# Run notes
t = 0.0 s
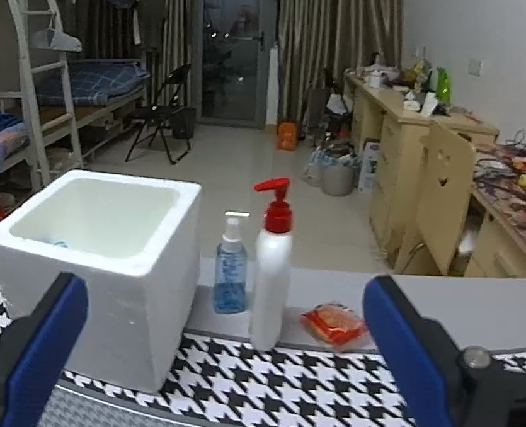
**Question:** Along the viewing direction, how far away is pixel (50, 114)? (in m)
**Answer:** About 2.28 metres.

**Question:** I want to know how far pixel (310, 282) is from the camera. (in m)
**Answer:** About 0.56 metres.

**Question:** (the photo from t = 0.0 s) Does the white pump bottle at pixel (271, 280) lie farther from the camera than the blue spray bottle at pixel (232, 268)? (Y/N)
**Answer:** N.

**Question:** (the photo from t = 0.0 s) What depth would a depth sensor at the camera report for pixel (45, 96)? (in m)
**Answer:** About 2.77 metres.

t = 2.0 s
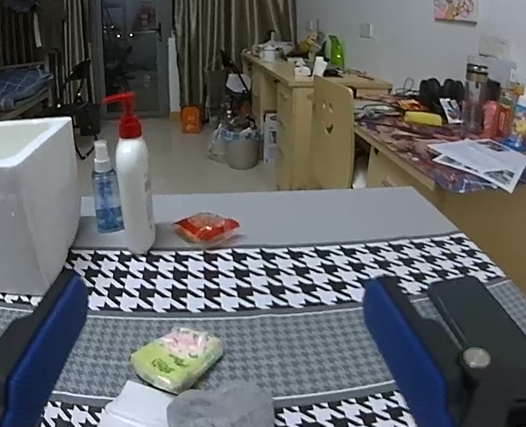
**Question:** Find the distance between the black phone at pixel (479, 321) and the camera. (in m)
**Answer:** About 0.36 metres.

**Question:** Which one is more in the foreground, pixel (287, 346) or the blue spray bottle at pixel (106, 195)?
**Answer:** Pixel (287, 346).

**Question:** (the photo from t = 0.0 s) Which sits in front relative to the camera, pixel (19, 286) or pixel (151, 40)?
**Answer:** Pixel (19, 286).

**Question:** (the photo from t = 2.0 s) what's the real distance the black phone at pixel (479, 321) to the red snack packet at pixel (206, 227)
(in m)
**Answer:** About 0.35 metres.

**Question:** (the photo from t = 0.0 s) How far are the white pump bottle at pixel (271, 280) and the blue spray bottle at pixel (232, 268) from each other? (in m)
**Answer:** About 0.08 metres.

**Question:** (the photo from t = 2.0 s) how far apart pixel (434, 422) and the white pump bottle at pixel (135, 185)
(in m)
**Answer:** About 0.42 metres.

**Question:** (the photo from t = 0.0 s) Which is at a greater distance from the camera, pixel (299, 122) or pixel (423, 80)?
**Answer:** Pixel (299, 122).

